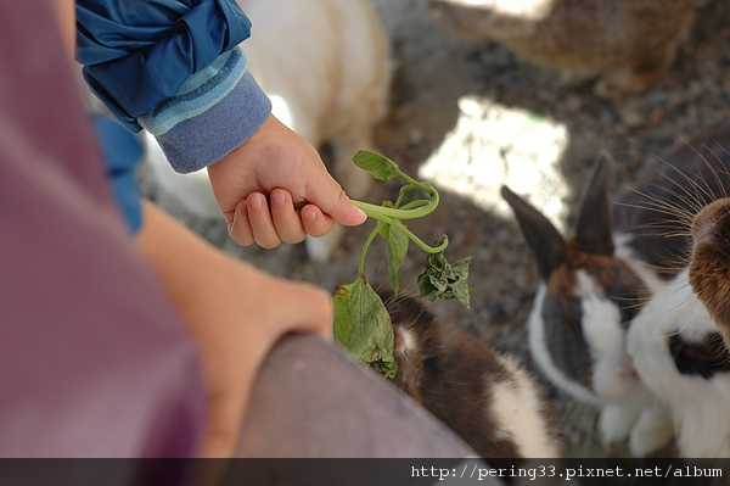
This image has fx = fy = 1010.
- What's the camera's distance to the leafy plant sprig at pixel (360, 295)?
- 629 mm
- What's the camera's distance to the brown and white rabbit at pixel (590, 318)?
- 891 mm
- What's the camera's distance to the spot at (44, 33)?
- 451 mm
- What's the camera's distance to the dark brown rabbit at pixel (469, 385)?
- 735 mm
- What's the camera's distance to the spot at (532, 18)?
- 1169 mm
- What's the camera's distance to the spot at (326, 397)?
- 474 mm
